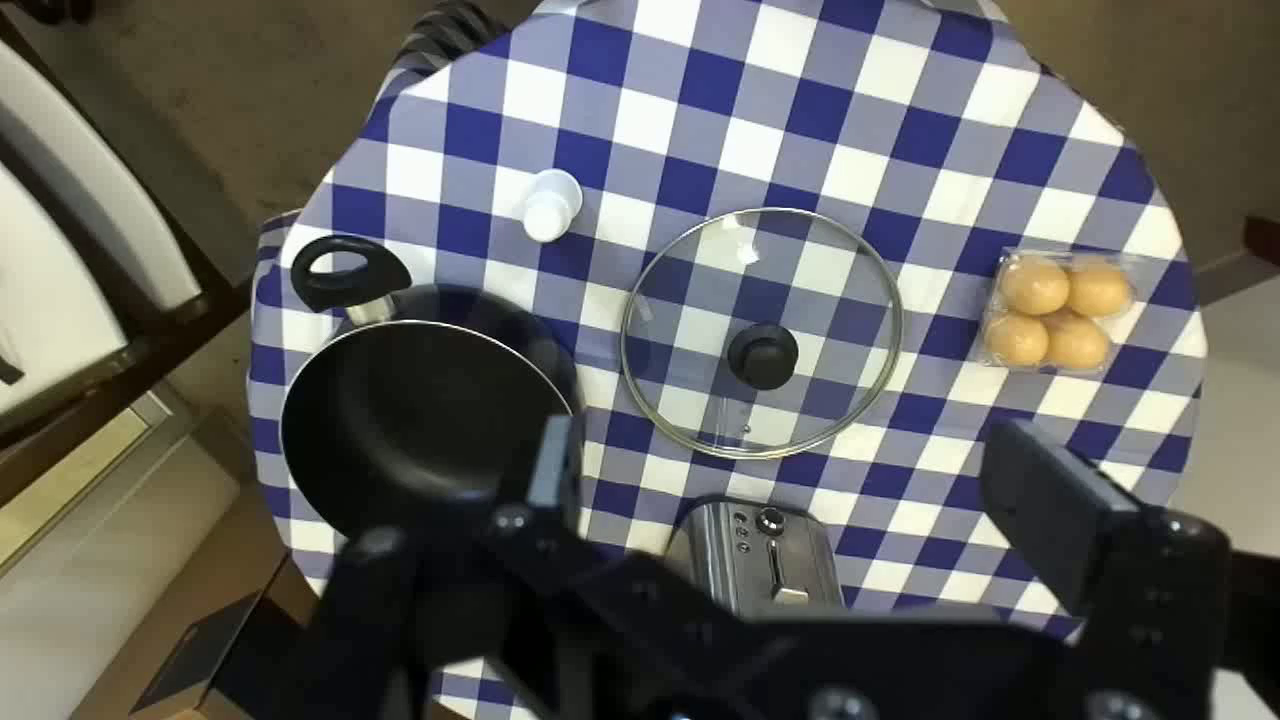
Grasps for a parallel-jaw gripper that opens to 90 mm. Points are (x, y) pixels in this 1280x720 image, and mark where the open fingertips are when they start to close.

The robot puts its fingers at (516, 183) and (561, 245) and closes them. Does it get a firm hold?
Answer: Yes

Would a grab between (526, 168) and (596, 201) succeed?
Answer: No

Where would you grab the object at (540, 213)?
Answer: [[519, 186], [588, 219]]

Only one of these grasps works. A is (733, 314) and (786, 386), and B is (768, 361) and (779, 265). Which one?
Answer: A

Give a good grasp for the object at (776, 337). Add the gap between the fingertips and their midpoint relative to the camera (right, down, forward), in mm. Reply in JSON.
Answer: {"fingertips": [[717, 361], [806, 337]], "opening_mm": 79, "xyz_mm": [105, -10, 637]}

